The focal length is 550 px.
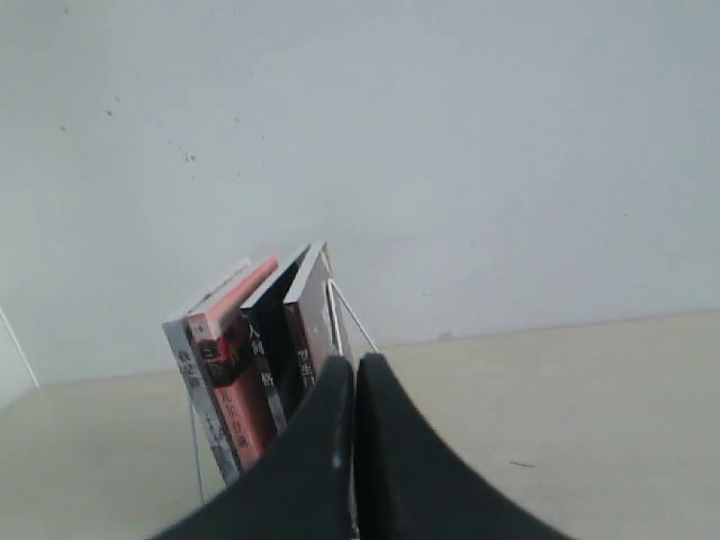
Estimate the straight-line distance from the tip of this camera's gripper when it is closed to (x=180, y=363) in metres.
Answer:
0.38

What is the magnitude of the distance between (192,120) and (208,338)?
406 mm

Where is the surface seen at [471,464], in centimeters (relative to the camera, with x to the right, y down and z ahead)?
(10.1, 19.3, 49.5)

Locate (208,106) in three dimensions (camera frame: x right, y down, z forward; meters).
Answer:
(-0.194, -0.182, 0.724)

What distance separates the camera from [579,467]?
452mm

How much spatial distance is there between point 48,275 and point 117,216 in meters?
0.21

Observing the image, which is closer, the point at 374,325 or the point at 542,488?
the point at 542,488

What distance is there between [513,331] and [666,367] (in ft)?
0.61

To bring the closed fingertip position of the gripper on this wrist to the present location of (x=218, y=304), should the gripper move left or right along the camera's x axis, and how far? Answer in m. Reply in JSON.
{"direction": "left", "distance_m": 0.111}

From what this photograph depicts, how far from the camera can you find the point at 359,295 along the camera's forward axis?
748 millimetres

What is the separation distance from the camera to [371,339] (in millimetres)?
766

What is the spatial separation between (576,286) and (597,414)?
178mm

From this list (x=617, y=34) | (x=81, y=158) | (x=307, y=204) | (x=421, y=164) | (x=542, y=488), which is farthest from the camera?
(x=81, y=158)

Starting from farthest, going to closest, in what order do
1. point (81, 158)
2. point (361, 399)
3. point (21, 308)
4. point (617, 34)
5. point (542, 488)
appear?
point (21, 308) → point (81, 158) → point (617, 34) → point (542, 488) → point (361, 399)

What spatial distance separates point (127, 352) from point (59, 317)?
14.5 centimetres

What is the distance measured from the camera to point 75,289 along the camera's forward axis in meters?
0.94

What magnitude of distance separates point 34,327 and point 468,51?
0.89 meters

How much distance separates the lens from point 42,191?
2.894 feet

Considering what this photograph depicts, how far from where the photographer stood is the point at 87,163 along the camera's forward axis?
0.83 metres

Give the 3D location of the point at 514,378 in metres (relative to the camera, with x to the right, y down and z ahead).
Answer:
(0.168, 0.142, 0.596)

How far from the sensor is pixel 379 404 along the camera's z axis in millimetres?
94

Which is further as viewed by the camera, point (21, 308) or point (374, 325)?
point (21, 308)

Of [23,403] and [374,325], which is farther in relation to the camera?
[23,403]

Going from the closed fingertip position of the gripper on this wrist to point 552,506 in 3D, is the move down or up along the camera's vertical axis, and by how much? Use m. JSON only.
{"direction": "down", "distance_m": 0.165}

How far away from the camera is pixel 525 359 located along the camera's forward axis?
625 mm

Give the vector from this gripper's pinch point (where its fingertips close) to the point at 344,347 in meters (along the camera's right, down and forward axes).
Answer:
(-0.012, 0.063, 0.401)

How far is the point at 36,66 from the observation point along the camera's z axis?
0.80 meters
